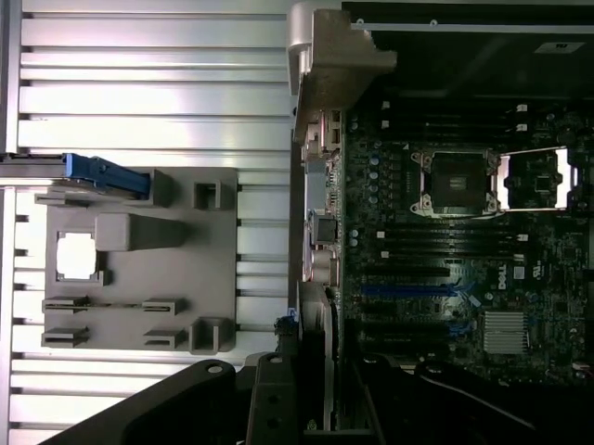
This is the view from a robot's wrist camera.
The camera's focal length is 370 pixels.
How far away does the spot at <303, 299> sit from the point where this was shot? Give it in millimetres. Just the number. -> 142
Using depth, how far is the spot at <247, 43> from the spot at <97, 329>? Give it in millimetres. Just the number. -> 370
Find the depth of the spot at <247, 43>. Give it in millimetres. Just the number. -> 419
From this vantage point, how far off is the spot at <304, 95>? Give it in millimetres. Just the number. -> 130
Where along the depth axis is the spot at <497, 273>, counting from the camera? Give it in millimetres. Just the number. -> 390
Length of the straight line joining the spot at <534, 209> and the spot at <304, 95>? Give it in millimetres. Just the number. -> 332
